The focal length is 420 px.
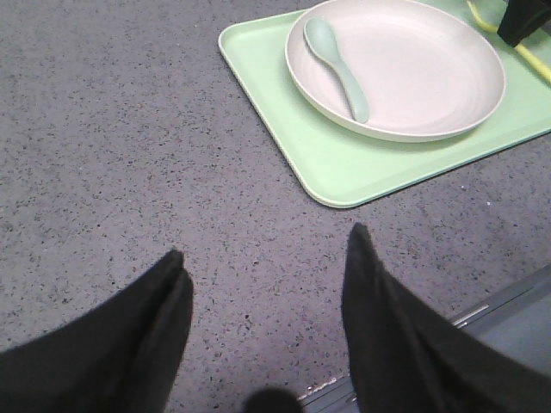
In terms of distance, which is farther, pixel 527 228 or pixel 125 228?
pixel 527 228

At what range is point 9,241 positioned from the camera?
1.053 feet

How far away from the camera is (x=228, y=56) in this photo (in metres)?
0.460

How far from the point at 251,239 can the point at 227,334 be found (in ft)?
0.246

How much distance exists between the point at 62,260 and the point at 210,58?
261 mm

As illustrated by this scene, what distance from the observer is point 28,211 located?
33.7 cm

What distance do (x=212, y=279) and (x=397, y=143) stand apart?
0.707ft

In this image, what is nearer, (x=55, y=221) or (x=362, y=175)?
(x=55, y=221)

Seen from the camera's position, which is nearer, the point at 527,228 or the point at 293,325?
the point at 293,325

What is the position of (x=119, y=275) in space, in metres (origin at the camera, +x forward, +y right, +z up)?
(0.310, -0.115, -0.065)

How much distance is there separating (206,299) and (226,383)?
0.058 metres

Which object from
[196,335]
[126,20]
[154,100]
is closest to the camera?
[196,335]

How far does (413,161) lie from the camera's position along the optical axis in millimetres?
390

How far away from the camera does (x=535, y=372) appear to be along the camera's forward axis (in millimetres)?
68

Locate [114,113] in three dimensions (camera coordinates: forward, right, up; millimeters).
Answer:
(406, -155, 71)

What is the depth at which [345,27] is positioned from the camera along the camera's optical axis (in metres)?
0.496

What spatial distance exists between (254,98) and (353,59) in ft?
0.415

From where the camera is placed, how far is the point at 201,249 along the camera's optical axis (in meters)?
0.326

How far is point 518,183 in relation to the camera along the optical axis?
0.384m

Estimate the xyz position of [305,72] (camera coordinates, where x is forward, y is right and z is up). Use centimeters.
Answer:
(44.1, 3.0, 12.0)

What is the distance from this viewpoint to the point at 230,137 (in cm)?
39.6

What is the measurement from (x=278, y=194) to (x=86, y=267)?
0.159 metres

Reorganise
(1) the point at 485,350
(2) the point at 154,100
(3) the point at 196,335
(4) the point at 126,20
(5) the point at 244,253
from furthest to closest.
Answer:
(4) the point at 126,20
(2) the point at 154,100
(5) the point at 244,253
(3) the point at 196,335
(1) the point at 485,350
